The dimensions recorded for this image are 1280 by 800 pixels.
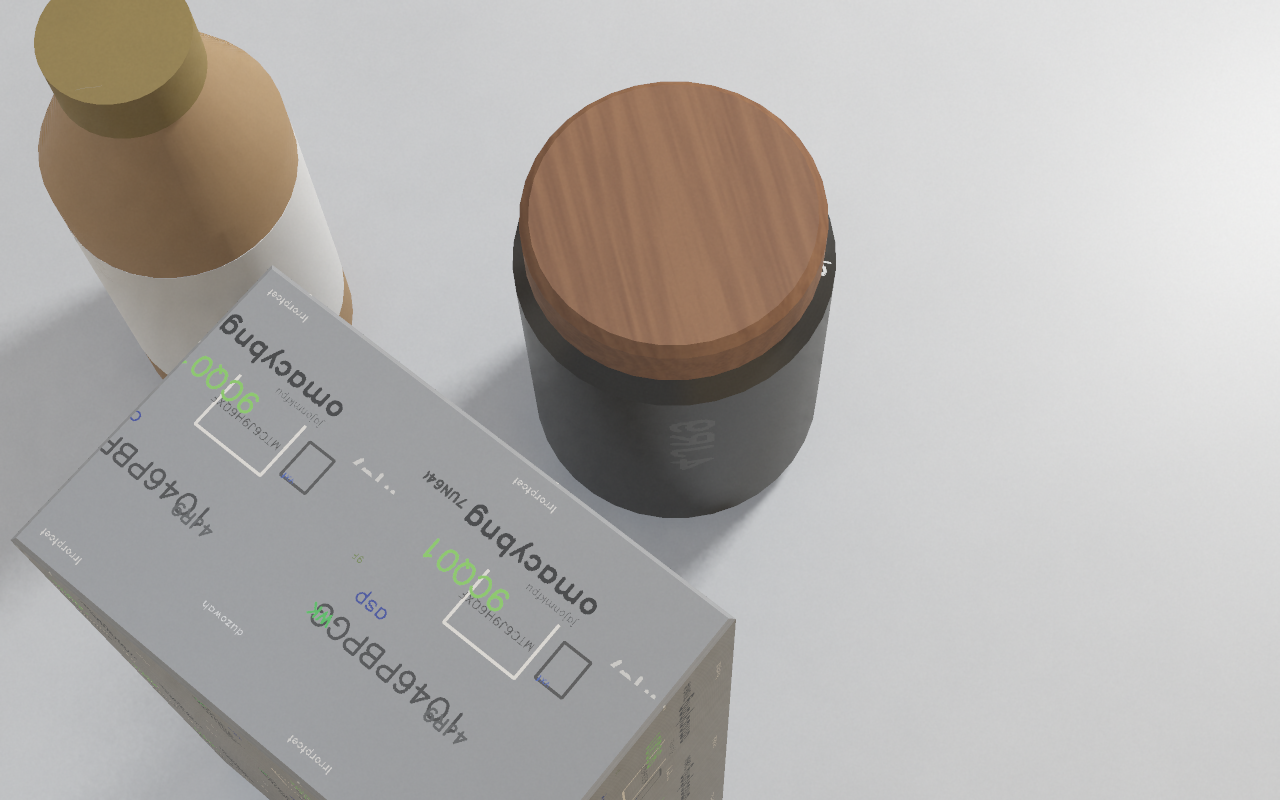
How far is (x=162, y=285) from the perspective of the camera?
0.44m

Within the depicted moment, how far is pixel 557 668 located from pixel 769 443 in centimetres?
15.8

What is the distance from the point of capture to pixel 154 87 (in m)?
0.39

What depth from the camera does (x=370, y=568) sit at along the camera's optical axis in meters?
0.32

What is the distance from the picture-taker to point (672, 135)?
42.5 cm

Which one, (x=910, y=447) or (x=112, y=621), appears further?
(x=910, y=447)

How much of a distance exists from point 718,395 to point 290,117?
171mm

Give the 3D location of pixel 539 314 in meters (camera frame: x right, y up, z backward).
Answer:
(-0.021, 0.017, -0.430)

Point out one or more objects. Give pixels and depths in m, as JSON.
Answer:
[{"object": "bottle", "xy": [175, 169], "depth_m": 0.413}]

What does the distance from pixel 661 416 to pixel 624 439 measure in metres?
0.02

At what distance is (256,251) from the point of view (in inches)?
17.34

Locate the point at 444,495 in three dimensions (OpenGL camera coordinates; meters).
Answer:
(-0.030, -0.015, -0.326)

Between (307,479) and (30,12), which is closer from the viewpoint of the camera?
(307,479)

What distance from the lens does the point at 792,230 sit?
416 millimetres

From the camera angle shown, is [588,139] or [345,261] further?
[345,261]

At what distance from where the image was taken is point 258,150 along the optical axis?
0.42 m

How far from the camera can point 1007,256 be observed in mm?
520

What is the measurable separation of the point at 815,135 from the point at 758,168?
11.6 cm
